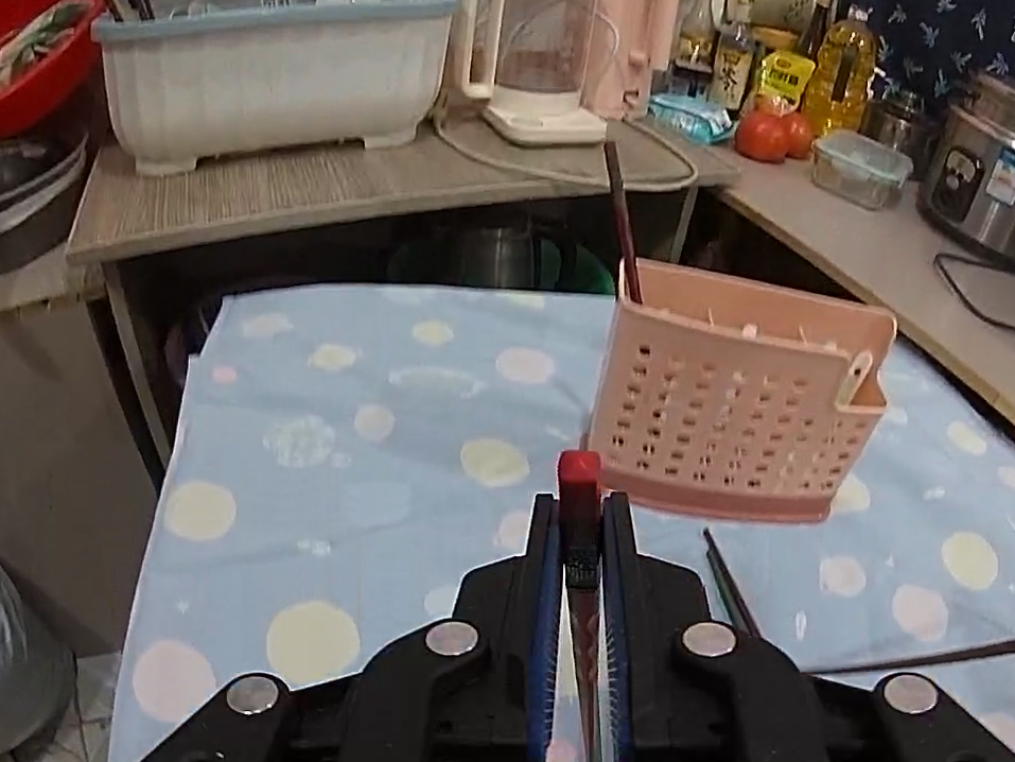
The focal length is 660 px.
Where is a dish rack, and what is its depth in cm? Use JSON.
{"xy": [740, 397], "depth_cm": 37.6}
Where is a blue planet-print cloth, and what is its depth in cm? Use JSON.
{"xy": [369, 440], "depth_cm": 43.3}
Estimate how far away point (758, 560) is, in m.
0.403
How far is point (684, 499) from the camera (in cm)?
42.6
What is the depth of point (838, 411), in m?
0.381
